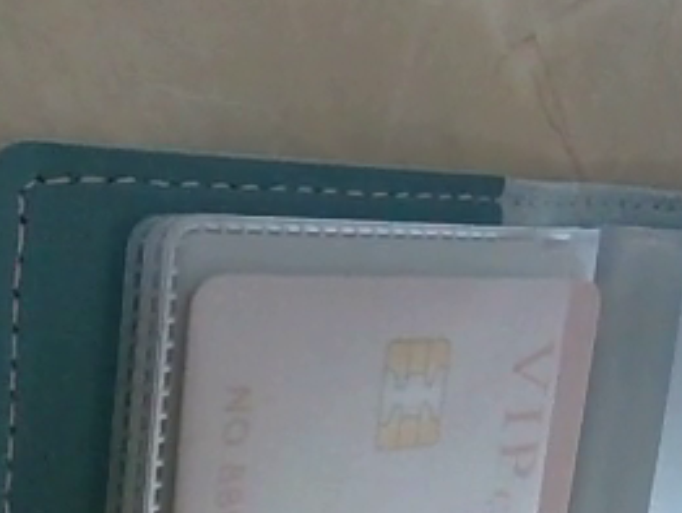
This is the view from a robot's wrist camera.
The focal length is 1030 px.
What is the depth value of the spot at x=436, y=235?
a: 0.028 metres b: 0.067 metres c: 0.044 metres d: 0.102 metres
Answer: d
How far is the spot at x=529, y=446 from me, looking through this camera?
a: 0.108 metres b: 0.158 metres
Answer: a
How far does the spot at x=95, y=397 lie from the point of view of this shot?
a: 0.157 metres b: 0.089 metres
Answer: b
Report the point-to-point distance between the spot at x=95, y=397 and the spot at x=191, y=483.
Answer: 0.012 metres
The spot at x=157, y=264: less than 0.05 metres from camera?
a: Yes b: No
Answer: b
Is the camera more than 0.05 metres away from the spot at x=50, y=82?
a: Yes b: No
Answer: a
